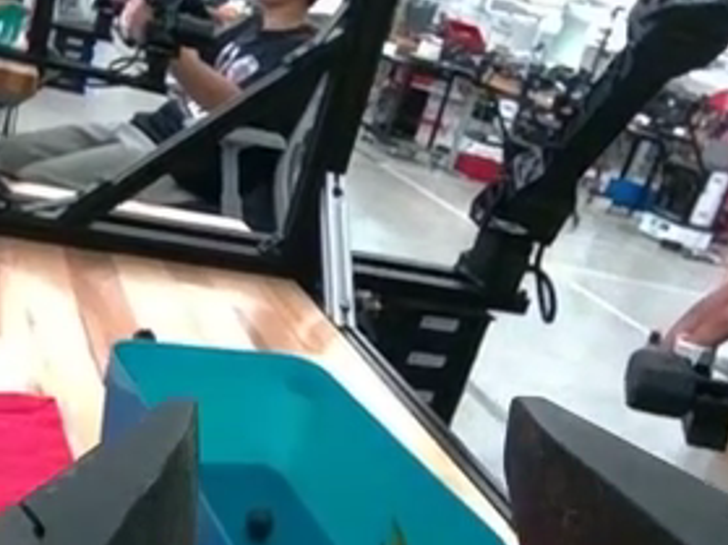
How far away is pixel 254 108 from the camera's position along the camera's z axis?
77.3cm

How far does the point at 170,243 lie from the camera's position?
0.784m

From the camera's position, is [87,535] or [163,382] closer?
[87,535]

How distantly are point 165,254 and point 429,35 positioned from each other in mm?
4015

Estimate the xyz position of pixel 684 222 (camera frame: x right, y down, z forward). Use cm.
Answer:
(169.7, -26.1, 467.3)

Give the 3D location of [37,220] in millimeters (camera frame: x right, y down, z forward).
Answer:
(-287, -46, 721)

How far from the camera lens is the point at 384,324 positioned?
90.0cm

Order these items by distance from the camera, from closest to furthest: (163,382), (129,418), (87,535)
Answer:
(87,535) → (129,418) → (163,382)

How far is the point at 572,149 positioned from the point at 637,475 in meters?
0.852

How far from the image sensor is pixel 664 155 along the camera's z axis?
181.17 inches

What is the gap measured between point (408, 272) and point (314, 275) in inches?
5.28

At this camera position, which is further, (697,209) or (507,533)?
(697,209)

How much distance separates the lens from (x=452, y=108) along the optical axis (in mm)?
4506

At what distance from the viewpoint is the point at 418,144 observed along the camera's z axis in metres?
4.549

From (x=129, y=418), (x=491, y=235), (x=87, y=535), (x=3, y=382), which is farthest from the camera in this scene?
(x=491, y=235)

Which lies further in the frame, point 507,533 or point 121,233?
point 121,233

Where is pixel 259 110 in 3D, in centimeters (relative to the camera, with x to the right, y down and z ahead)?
(-9.8, -14.8, 77.7)

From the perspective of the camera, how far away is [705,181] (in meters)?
4.606

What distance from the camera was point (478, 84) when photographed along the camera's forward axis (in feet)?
14.641

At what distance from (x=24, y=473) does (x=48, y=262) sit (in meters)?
0.318

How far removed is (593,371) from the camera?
371.6cm

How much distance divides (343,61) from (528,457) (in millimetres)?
713

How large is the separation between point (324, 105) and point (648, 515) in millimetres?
739
